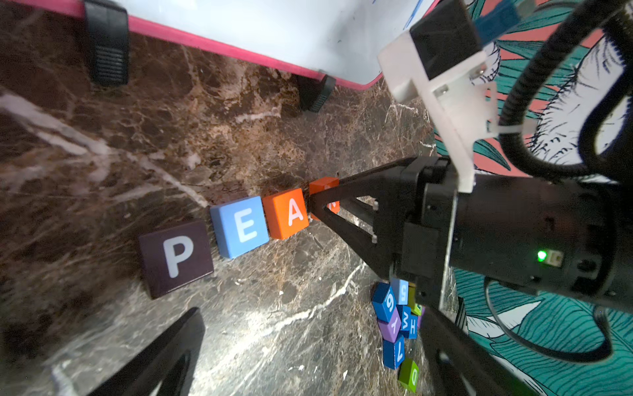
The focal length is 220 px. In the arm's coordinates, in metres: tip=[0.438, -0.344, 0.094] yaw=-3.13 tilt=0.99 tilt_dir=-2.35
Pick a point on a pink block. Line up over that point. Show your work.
Pink block: at (390, 329)
Spot straight below the gripper: (230, 289)
Offset right in the image ≈ 0.202 m
Offset up in the image ≈ -0.076 m
Image right, in the arm's axes = (cos(yaw), sin(yaw)) = (cos(-3.13), sin(-3.13)) = (-1.000, -0.012)
Image up, in the arm's axes = (-sin(yaw), cos(yaw)) = (0.012, -1.000)
Move = offset right × image right + offset up × image up = 0.202 × (-1.000, -0.012) + (-0.076) × (0.012, -1.000) = (-0.203, 0.074) m
New position = tip + move = (0.438, -0.344) + (-0.203, 0.074) = (0.235, -0.270) m
Length of the move = √((-0.203)² + 0.074²) = 0.216 m
Lined up before the move (within 0.02 m)? 0.216 ≥ 0.02, so no
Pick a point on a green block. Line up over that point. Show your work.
Green block: at (407, 378)
Spot straight below the gripper: (230, 289)
Offset right in the image ≈ 0.258 m
Offset up in the image ≈ -0.152 m
Image right, in the arm's axes = (cos(yaw), sin(yaw)) = (cos(-3.13), sin(-3.13)) = (-1.000, -0.012)
Image up, in the arm's axes = (-sin(yaw), cos(yaw)) = (0.012, -1.000)
Move = offset right × image right + offset up × image up = 0.258 × (-1.000, -0.012) + (-0.152) × (0.012, -1.000) = (-0.260, 0.149) m
New position = tip + move = (0.438, -0.344) + (-0.260, 0.149) = (0.178, -0.195) m
Length of the move = √((-0.260)² + 0.149²) = 0.300 m
Lined up before the move (within 0.02 m)? 0.300 ≥ 0.02, so no
